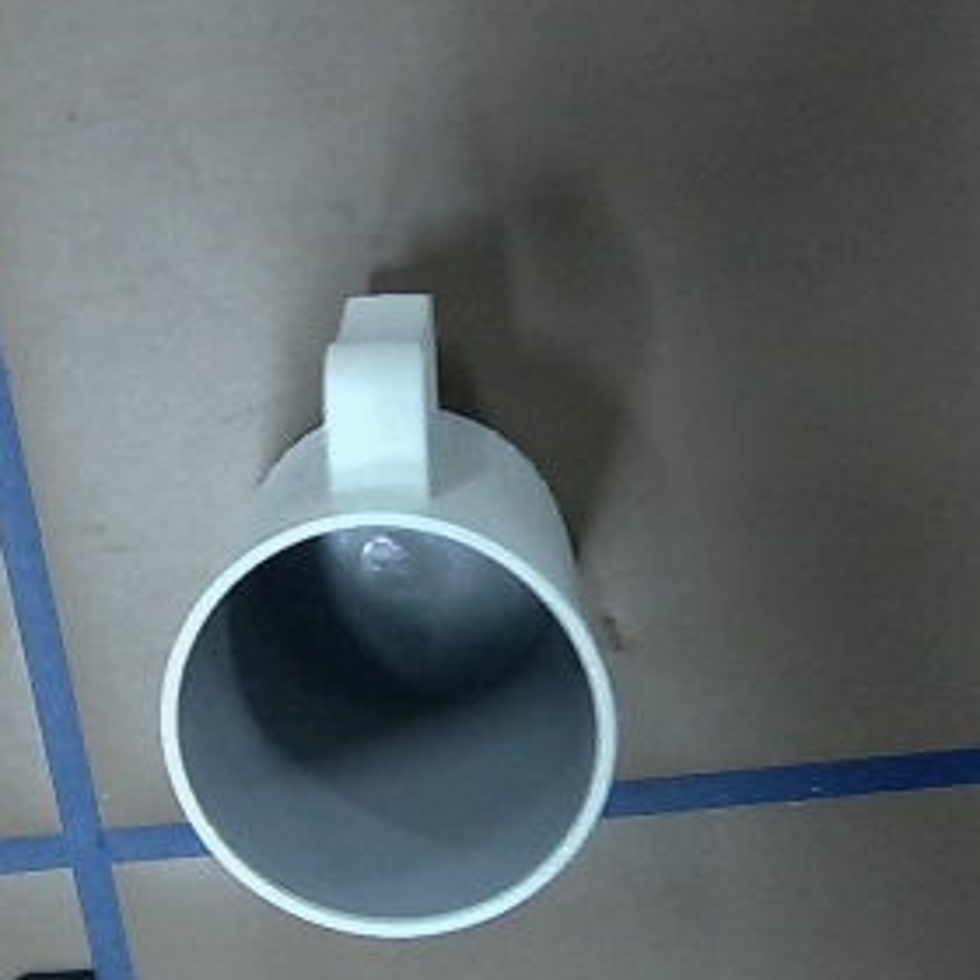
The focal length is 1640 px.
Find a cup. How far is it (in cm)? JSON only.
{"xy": [390, 715], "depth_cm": 38.6}
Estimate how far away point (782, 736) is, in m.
0.40
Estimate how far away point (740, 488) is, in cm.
38.3
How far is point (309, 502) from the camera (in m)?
0.30
